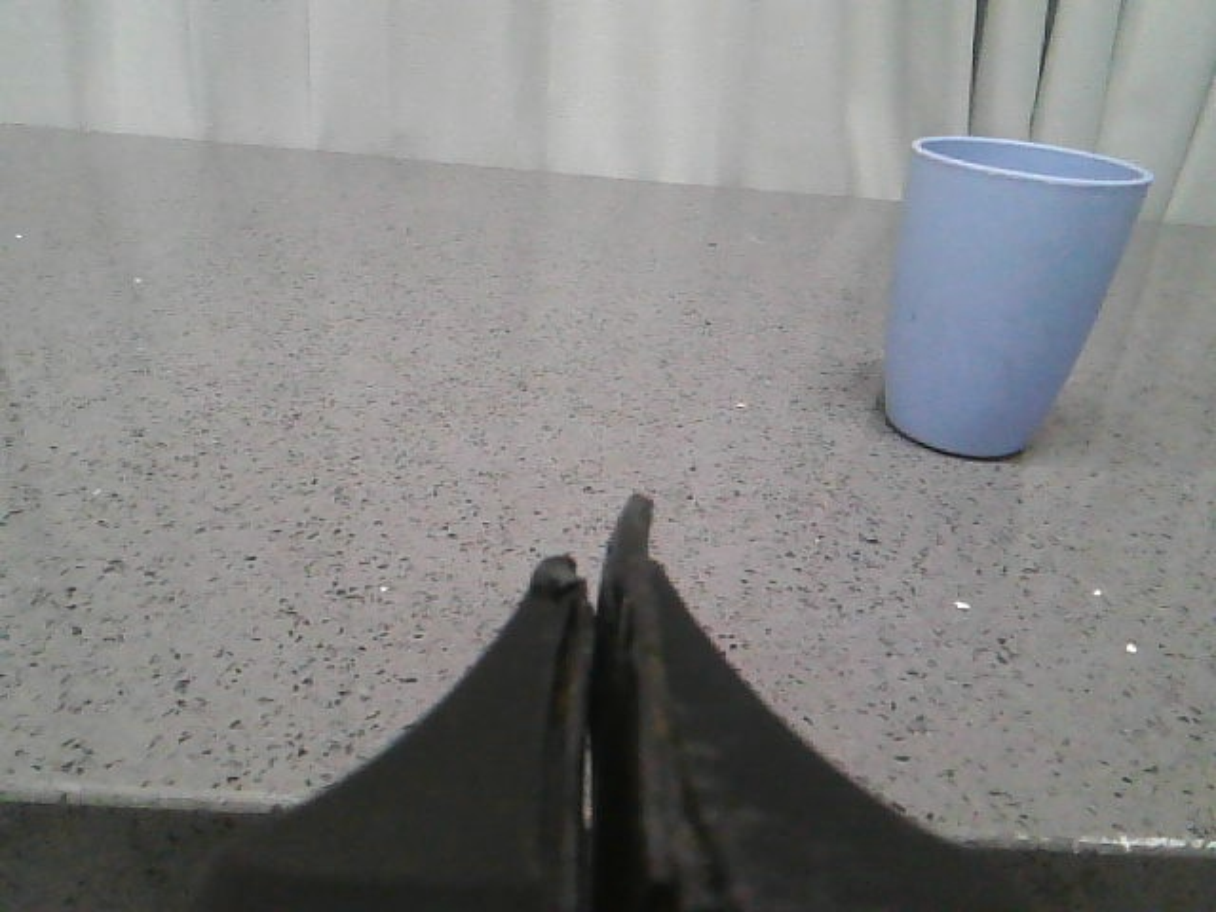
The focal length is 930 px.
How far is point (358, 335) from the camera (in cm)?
41.1
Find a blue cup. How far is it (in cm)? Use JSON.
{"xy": [1004, 295], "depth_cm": 31.4}
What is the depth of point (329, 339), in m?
0.40
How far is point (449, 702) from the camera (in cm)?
8.3
